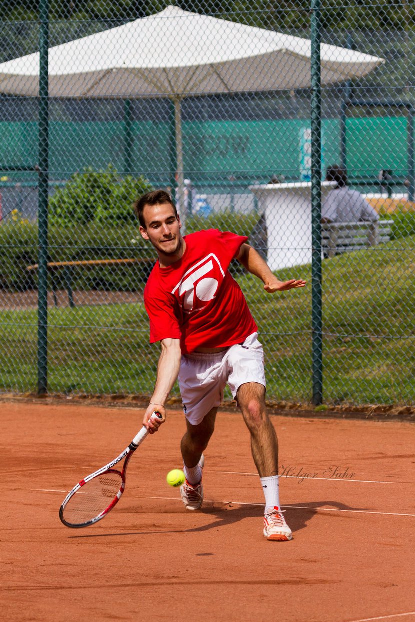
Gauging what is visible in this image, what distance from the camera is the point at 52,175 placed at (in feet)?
61.8

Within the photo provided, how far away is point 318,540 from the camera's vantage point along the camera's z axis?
9.00m

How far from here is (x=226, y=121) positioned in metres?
21.0

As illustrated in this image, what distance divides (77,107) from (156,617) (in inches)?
552

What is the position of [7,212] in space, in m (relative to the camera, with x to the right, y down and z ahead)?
(-2.19, -1.08, 20.19)

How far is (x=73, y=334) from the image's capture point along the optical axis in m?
20.2

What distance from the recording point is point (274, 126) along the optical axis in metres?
19.7

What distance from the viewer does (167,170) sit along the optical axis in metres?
21.5

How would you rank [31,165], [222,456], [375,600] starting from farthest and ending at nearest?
1. [31,165]
2. [222,456]
3. [375,600]

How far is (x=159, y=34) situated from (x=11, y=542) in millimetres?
12104

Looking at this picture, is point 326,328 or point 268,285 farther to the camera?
point 326,328

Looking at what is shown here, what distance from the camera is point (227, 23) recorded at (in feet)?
61.0

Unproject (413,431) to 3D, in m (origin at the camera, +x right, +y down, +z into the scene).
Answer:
(1.62, 0.95, 14.53)

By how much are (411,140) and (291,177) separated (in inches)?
55.6

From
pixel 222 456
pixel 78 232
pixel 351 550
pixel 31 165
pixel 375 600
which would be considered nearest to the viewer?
pixel 375 600

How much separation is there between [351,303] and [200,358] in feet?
30.9

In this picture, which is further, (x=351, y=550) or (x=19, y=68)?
(x=19, y=68)

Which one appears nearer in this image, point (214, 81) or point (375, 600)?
point (375, 600)

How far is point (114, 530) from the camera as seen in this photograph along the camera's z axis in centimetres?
958

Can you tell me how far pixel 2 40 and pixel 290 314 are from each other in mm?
4157

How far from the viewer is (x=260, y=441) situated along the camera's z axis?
30.1 feet

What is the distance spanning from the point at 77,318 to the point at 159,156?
7.01ft

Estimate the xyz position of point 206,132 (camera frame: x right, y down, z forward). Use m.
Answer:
(-0.01, -2.12, 21.91)
